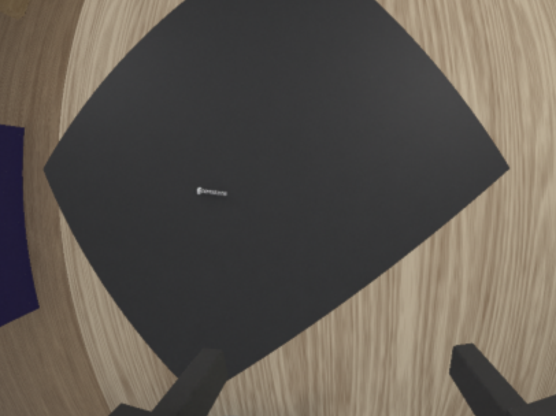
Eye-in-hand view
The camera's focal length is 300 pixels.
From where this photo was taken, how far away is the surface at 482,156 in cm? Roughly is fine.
19 centimetres.
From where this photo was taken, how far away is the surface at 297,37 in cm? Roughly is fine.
22 centimetres.
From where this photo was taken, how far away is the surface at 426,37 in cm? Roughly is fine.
20 centimetres.
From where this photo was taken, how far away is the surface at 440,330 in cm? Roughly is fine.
21 centimetres.
